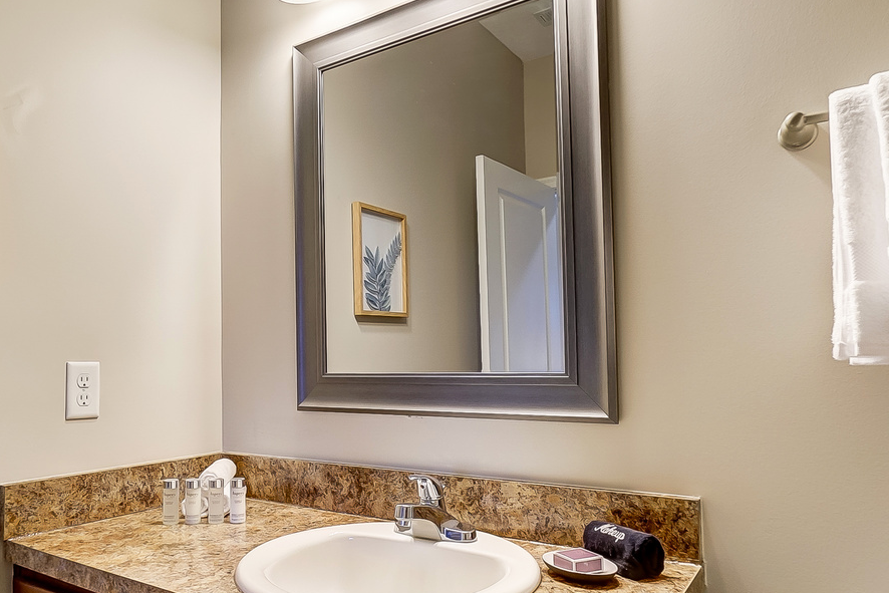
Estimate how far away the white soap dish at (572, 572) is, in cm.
91.3
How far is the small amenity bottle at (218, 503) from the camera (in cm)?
130.7
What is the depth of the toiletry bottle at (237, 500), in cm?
129.7
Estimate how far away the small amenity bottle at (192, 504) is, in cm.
129.1
